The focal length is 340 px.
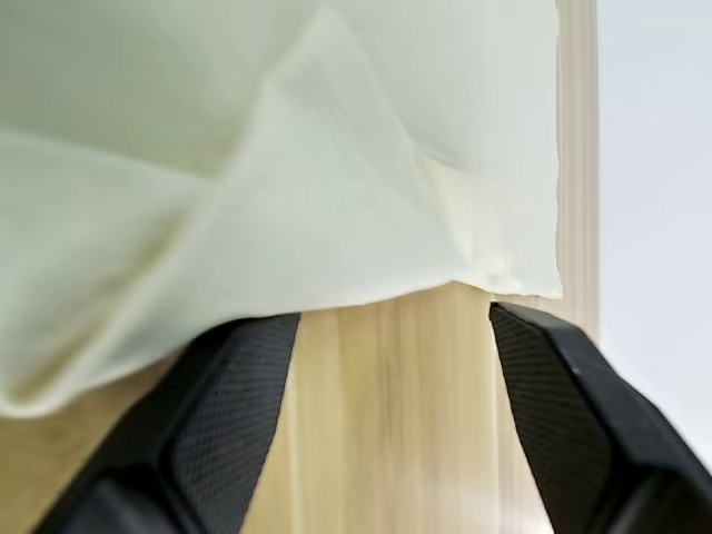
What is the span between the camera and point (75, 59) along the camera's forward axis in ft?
0.245

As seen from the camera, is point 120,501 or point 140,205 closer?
point 120,501

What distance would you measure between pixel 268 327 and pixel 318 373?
0.039 metres

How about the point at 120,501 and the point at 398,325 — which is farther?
the point at 398,325

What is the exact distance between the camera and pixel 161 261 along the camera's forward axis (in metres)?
0.080

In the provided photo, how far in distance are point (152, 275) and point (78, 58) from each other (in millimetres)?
51

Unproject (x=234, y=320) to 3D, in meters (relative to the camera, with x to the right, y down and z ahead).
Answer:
(-0.029, 0.008, 0.075)

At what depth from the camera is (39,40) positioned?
0.072 meters

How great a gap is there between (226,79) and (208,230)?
0.133ft

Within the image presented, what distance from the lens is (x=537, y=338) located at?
7.1 cm

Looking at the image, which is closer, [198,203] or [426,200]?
[198,203]

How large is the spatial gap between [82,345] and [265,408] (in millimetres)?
42

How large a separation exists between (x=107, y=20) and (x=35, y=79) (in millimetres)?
21

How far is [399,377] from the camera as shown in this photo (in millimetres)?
141

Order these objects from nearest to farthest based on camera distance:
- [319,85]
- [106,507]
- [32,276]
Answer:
[106,507] < [32,276] < [319,85]

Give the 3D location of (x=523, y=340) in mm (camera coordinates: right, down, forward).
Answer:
(37, 13, 78)

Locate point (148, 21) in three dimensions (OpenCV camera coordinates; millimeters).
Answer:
(-50, -62, 78)

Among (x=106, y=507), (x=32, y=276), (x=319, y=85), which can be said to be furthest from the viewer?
(x=319, y=85)

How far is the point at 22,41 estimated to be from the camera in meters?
0.070

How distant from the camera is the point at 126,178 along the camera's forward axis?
7.7 cm

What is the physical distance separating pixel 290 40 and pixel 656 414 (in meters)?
0.124

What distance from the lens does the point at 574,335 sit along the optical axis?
0.069 m

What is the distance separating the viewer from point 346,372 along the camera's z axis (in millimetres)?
119
